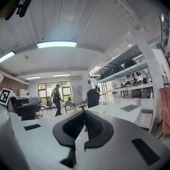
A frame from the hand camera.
The 3D distance between the utility knife at (103, 112) and point (66, 48) comes to 2.65 m.
The z-distance from the camera to the utility knife at (103, 112) is 0.72 m.
Point (65, 56) lies at roughly 2.40 m from the camera.
Depth comparison of point (61, 83) and point (66, 48): the farther is point (61, 83).
The nearer to the camera, of point (74, 64) and point (123, 63), is point (123, 63).
A string stretched from point (74, 64) to point (72, 64) would measure 0.16 m.
From where the picture was taken, point (101, 55) is about 2.53 m away.
